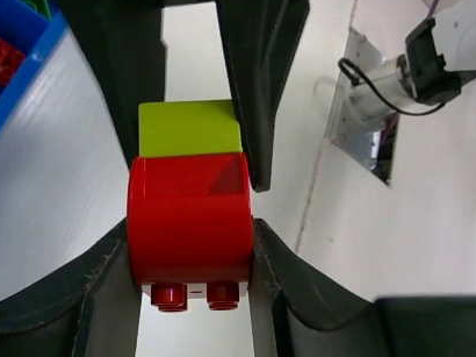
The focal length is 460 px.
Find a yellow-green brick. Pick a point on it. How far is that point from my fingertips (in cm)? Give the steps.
Where the fingertips would meet: pixel (195, 228), depth ≈ 14.9 cm
Yellow-green brick: pixel (173, 127), depth ≈ 14.1 cm
Ahead = object depth - fingertip depth = 14.1 - 14.9 = -0.8 cm
Right of the fingertips ≈ -0.6 cm
Down from the fingertips ≈ -3.2 cm
Distance = √(ahead² + right² + down²) = √((-0.8)² + (-0.6)² + (-3.2)²) = 3.4 cm
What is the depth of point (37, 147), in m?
0.370
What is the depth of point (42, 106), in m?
0.379
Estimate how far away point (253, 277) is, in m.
0.118
